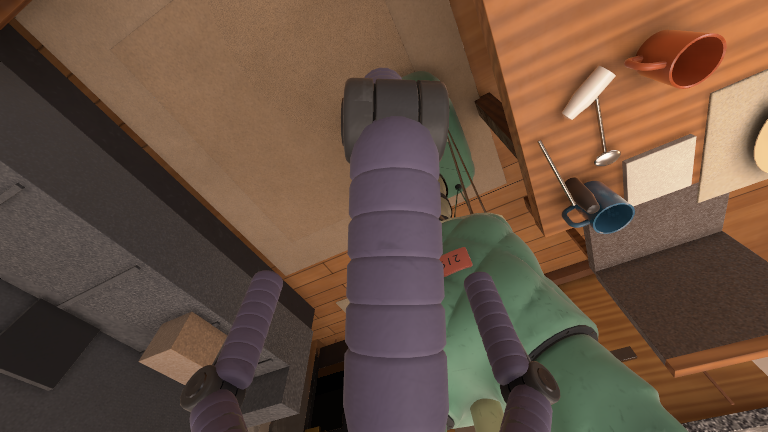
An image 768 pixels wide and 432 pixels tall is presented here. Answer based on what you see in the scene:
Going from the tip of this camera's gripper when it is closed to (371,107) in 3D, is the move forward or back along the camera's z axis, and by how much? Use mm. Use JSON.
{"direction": "back", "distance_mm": 86}

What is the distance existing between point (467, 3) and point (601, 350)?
1.163m

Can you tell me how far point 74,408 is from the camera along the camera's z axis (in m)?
1.199

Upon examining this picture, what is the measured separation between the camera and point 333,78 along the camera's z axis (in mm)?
1206

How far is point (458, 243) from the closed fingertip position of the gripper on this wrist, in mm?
423

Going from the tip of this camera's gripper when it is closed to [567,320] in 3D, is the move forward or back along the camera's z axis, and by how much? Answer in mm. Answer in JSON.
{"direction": "forward", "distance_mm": 284}

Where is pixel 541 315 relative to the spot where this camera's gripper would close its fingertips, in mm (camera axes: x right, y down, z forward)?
(217, 129, 284)

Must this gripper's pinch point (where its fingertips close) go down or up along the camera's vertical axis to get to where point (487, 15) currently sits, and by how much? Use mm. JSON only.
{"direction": "up", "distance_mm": 329}

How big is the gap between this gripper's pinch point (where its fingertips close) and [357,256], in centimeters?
9.0

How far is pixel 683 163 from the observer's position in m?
0.644

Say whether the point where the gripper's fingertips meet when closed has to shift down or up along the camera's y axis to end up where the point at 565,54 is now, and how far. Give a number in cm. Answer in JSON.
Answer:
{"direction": "up", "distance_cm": 28.6}

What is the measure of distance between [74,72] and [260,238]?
0.987 m

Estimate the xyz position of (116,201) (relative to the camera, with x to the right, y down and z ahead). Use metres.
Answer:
(-0.991, -0.054, 1.131)

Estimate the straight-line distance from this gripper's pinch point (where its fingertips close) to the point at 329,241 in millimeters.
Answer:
1617

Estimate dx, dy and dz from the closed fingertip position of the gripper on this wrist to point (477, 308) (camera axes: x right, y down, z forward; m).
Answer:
(0.044, 0.034, 0.002)

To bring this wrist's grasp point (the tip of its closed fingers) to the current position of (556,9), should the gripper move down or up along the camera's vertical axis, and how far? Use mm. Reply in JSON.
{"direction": "up", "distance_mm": 337}

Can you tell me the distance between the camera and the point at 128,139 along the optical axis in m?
1.275

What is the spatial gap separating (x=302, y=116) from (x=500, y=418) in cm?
121.7

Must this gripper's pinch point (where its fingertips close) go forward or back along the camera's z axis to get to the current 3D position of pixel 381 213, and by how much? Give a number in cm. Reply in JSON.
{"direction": "back", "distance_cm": 9.1}

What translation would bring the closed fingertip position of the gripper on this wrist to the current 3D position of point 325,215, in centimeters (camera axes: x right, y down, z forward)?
(-30.3, -0.9, 146.8)
